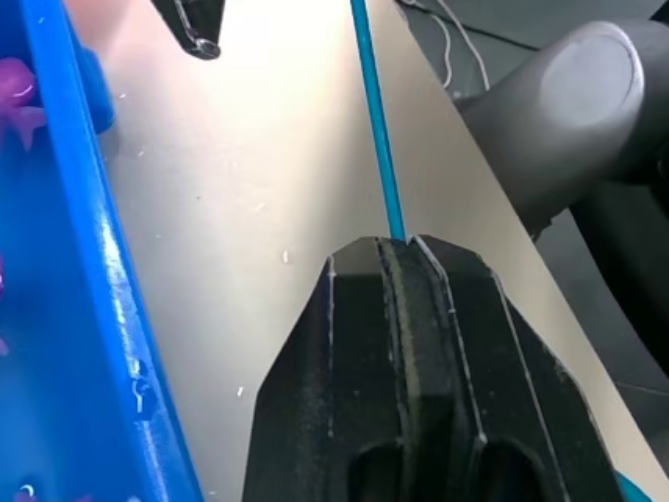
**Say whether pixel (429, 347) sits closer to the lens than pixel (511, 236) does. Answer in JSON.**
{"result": true}

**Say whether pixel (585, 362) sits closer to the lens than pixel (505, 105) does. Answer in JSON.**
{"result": true}

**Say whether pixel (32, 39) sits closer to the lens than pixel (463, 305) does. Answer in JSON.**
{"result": false}

